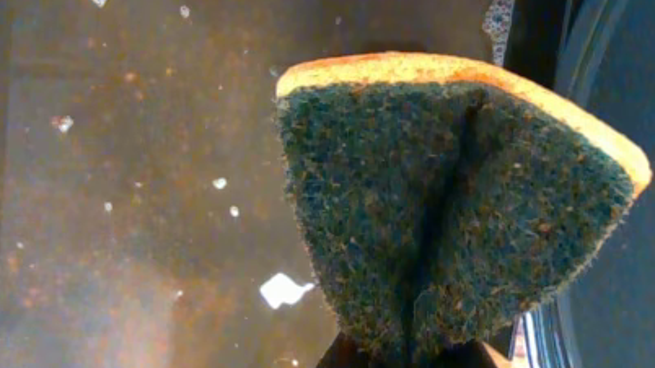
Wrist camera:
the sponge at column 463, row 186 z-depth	3 in.
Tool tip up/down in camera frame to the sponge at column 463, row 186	Up.
